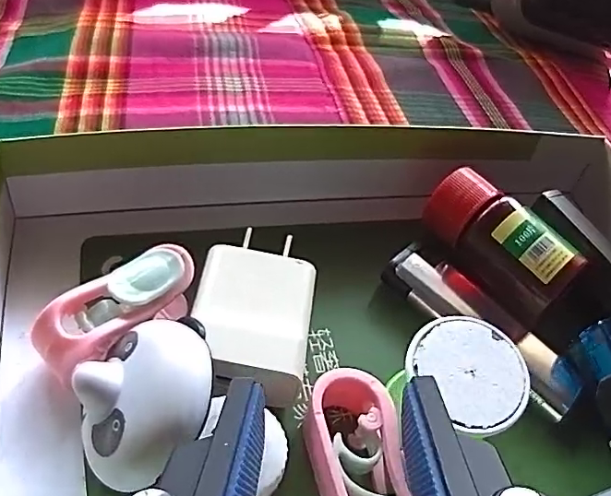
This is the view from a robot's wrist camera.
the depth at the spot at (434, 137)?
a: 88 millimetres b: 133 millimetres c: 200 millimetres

c: 200 millimetres

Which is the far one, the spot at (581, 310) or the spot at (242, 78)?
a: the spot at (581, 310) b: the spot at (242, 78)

b: the spot at (242, 78)

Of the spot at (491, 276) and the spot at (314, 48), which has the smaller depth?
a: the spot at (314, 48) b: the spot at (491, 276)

b: the spot at (491, 276)

